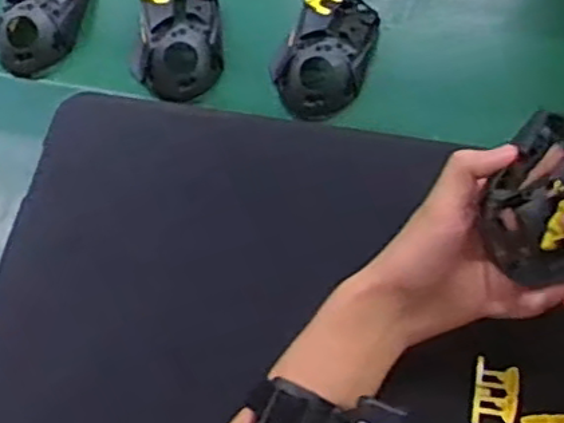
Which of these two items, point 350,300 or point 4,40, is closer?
point 350,300

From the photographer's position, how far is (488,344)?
51.4 centimetres

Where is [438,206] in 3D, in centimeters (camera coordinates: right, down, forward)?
(8.8, -0.3, 43.7)

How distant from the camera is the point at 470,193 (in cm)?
43.7

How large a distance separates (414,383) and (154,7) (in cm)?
35.6

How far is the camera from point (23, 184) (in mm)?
587

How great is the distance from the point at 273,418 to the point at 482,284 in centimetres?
14.8

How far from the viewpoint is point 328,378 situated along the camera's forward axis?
45.0 cm

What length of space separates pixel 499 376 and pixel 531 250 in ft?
0.307

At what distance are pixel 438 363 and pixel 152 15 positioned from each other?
1.148 feet

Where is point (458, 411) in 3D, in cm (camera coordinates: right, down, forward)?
(11.2, 12.6, 49.1)

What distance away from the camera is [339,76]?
0.602 meters

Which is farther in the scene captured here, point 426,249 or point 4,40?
point 4,40

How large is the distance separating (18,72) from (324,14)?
0.254m

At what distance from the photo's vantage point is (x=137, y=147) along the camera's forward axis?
61.1 cm

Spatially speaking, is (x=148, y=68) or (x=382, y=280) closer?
(x=382, y=280)

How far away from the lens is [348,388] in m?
0.447

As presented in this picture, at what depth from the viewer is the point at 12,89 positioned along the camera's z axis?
0.625m

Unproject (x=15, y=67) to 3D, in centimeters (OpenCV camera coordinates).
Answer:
(-21.6, -11.7, 63.4)

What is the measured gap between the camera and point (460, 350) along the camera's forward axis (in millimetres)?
510

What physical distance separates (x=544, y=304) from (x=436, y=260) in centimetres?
6.3
